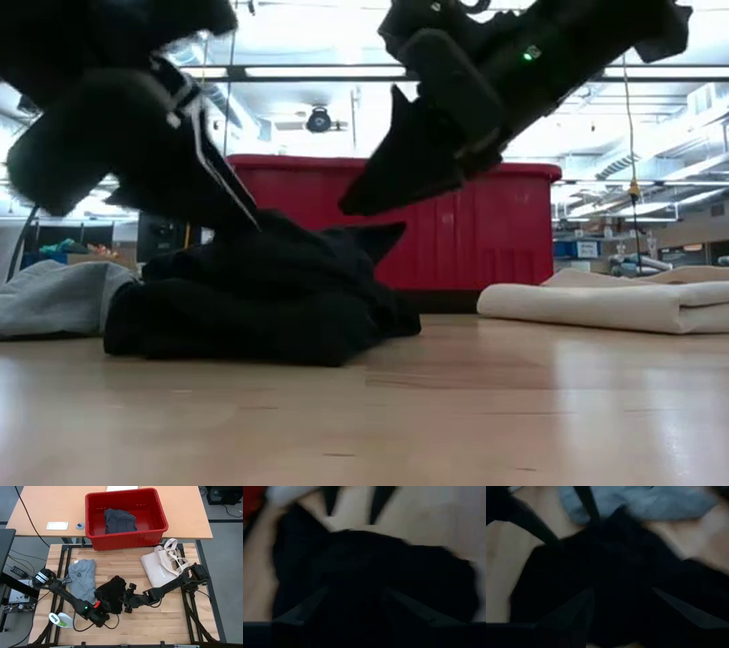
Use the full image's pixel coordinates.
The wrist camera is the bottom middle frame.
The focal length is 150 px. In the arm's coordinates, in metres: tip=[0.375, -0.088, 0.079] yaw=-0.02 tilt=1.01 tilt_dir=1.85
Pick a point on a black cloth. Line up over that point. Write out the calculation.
Black cloth: pixel (379, 563)
Spot straight below the gripper: (373, 610)
Gap right in the picture ≈ 0.014 m
Gap up in the picture ≈ 0.048 m
Picture right, in the arm's axes = (cos(yaw), sin(yaw)) = (cos(-0.02), sin(-0.02)) = (1.000, -0.020)
Picture up, in the arm's axes = (-sin(yaw), cos(yaw)) = (0.020, 1.000)
Move = gap right × picture right + gap up × picture up = 0.014 × (1.000, -0.020) + 0.048 × (0.020, 1.000) = (0.015, 0.048) m
New position = tip + move = (0.375, -0.088) + (0.015, 0.048) = (0.390, -0.040) m
Length of the move = √(0.015² + 0.048²) = 0.050 m
Lined up before moving (within 0.02 m)? 0.050 ≥ 0.02, so no
